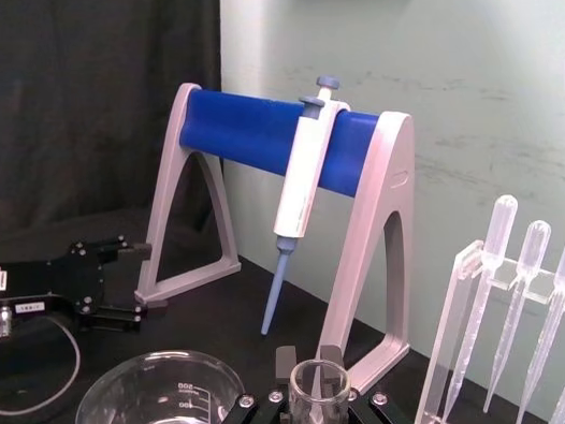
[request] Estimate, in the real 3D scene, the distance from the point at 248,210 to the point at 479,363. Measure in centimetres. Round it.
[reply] 66
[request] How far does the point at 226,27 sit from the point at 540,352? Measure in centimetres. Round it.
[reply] 98
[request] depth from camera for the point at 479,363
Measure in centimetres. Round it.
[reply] 77
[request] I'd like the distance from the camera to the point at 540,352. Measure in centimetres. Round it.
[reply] 29
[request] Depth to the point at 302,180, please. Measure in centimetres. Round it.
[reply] 36
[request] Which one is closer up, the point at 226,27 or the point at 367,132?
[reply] point at 367,132
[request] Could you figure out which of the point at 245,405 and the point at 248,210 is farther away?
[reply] point at 248,210
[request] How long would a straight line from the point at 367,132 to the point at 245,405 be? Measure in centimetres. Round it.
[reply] 27
